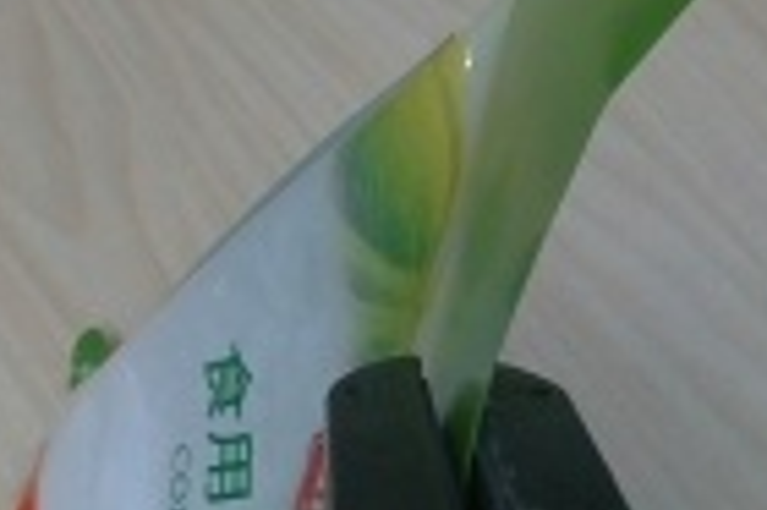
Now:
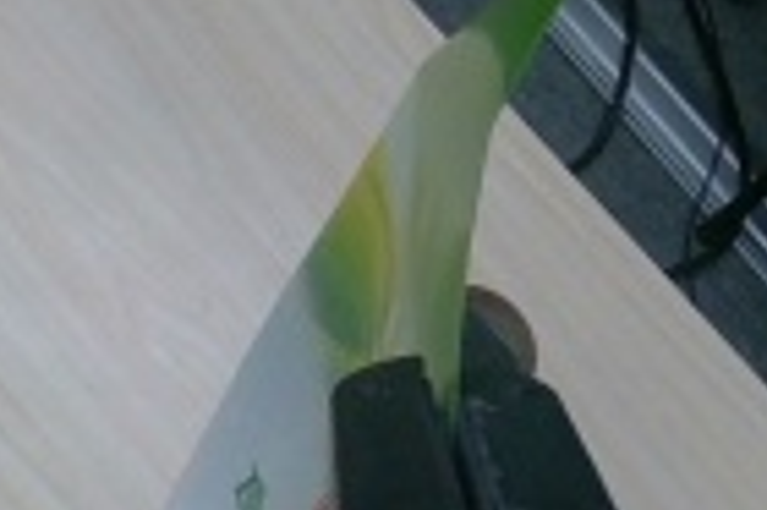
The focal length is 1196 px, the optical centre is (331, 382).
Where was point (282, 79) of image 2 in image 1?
out of view
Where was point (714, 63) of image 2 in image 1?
out of view
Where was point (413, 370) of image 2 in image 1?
on the gripper
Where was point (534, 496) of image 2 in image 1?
on the gripper
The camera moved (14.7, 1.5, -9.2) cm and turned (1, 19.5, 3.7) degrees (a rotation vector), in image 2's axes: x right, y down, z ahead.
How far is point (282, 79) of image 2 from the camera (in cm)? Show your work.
Match in image 1: out of view, so can't triangulate
Depth ≈ 46.0 cm
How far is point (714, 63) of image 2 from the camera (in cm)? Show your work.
Match in image 1: out of view, so can't triangulate
Depth ≈ 133.4 cm
